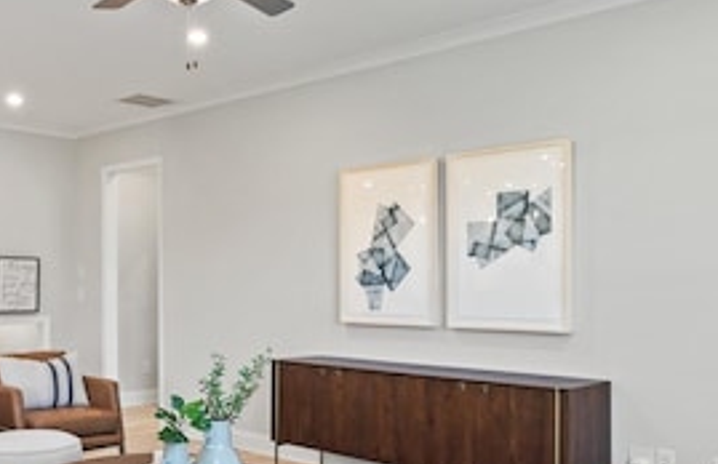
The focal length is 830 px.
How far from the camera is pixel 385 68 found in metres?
5.42

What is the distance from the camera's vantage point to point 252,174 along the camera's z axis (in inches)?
247

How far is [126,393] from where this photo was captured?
811 cm

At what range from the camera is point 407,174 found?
5212 mm

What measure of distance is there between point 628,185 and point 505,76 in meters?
1.00

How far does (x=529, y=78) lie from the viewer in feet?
15.5

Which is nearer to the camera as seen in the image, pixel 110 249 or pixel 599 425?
pixel 599 425

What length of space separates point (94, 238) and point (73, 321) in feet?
2.77

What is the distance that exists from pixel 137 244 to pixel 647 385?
583 centimetres

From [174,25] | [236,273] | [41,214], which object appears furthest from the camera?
[41,214]

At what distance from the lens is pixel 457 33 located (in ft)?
16.3

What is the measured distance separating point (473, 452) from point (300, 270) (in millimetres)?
2121

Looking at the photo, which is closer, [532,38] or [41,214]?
[532,38]

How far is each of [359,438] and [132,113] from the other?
12.4ft

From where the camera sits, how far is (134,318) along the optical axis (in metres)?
8.48

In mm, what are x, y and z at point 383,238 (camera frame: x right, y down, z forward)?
(146, 51, 5325)

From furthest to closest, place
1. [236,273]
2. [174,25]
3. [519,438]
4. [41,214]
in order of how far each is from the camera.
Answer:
[41,214] → [236,273] → [174,25] → [519,438]

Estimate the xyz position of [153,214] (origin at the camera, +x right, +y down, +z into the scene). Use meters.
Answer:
(-2.20, -0.17, 8.78)

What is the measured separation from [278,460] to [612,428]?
243 cm

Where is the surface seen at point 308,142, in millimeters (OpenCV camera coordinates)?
(-367, -620, 5883)

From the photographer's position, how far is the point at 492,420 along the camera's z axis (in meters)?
4.21

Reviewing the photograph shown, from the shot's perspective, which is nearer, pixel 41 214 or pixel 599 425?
pixel 599 425

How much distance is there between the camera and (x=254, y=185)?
6.25m
